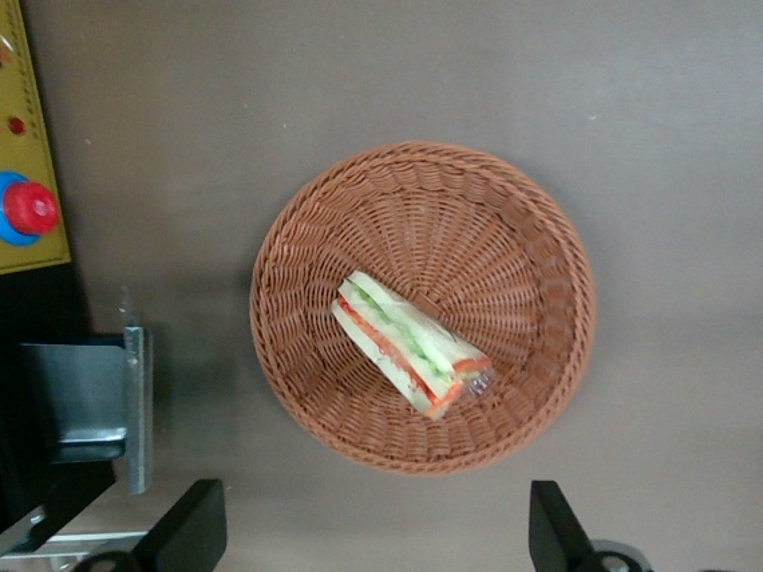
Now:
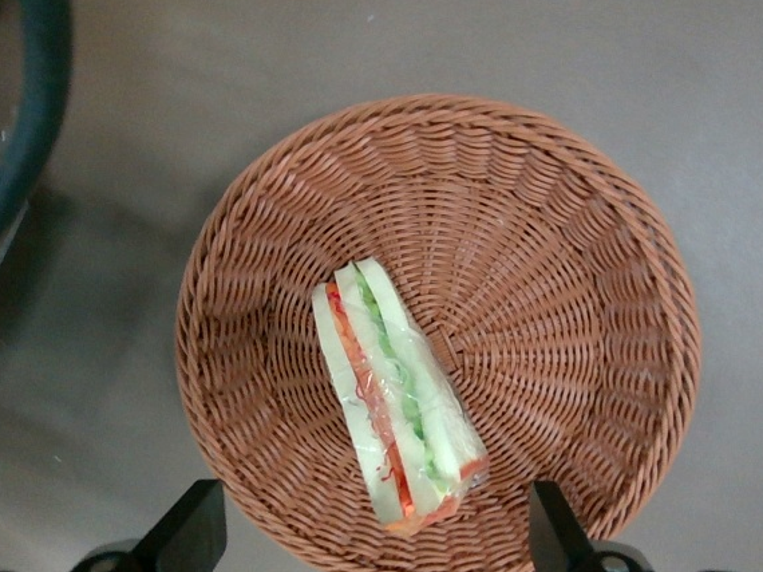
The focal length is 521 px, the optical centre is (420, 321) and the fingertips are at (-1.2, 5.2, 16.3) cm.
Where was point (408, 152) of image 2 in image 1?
[345, 197]
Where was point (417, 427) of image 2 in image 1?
[420, 354]
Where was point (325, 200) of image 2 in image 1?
[312, 249]
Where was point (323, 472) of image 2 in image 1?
[393, 417]
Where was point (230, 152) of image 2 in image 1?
[241, 246]
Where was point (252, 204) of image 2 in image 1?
[271, 273]
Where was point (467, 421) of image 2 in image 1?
[459, 340]
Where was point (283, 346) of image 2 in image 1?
[330, 350]
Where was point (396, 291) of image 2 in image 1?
[380, 283]
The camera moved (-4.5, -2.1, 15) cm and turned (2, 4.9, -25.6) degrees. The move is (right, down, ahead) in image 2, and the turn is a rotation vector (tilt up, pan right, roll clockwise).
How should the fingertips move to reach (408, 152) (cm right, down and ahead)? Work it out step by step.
Match in image 1: (345, 197)
Lens distortion: small
Without the rotation = (345, 197) rotated by (-2, -4.9, 25.6) degrees = (359, 184)
Shift in x = 359 - 408 = -49 px
Pixels from centre = 359 - 420 = -61 px
Depth = (focal length * move right - pixels from centre * move ahead) / shift = (521 * (-4.5) - (-61) * 15) / (-49) = (-2344.5 - (-915)) / (-49) = -1429.5 / (-49) = 29.2 cm
Right of the camera = (x - centre x) * depth / focal length = (408 - 420) * 29.2 / 521 = -0.7 cm
Down from the camera = (y - centre y) * depth / focal length = (152 - 321) * 29.2 / 521 = -9.5 cm
Offset = (right, down, depth) - fingertips = (-0.7, -9.5, 29.2) - (-1.2, 5.2, 16.3) = (0.5, -14.7, 12.9) cm
Between the fingers? no
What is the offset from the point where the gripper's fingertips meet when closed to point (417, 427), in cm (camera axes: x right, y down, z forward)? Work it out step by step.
Match in image 1: (420, 354)
Lens distortion: small
Without the rotation = (420, 354) rotated by (-2, -4.9, 25.6) degrees = (358, 359)
Shift in y = 359 - 427 = -68 px
Pixels from centre = 359 - 321 = 38 px
Depth = (focal length * move down - pixels from centre * move ahead) / shift = (521 * (-2.1) - 38 * 15) / (-68) = (-1094.1 - 570) / (-68) = -1664.1 / (-68) = 24.5 cm
Right of the camera = (x - centre x) * depth / focal length = (417 - 420) * 24.5 / 521 = -0.1 cm
Down from the camera = (y - centre y) * depth / focal length = (427 - 321) * 24.5 / 521 = 5.0 cm
Offset = (right, down, depth) - fingertips = (-0.1, 5.0, 24.5) - (-1.2, 5.2, 16.3) = (1.1, -0.2, 8.2) cm
Between the fingers? no
